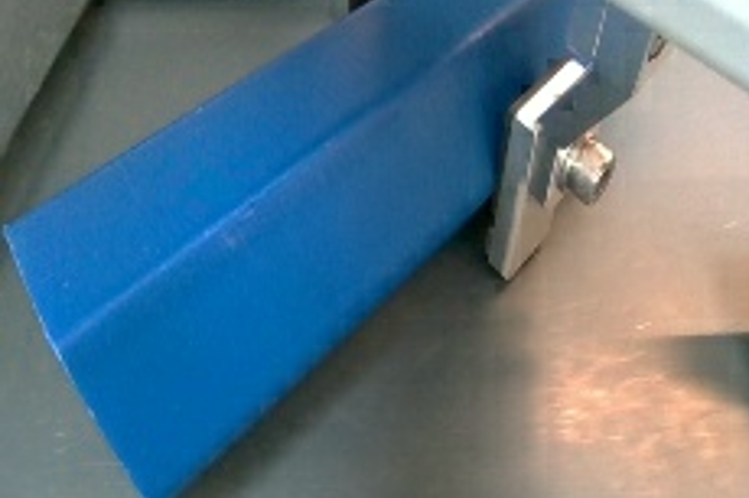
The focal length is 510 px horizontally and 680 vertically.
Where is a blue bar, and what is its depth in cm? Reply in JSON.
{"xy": [193, 281], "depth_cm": 9.4}
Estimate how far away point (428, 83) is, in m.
0.117
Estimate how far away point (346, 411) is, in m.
0.118
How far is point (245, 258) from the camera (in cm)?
9.9
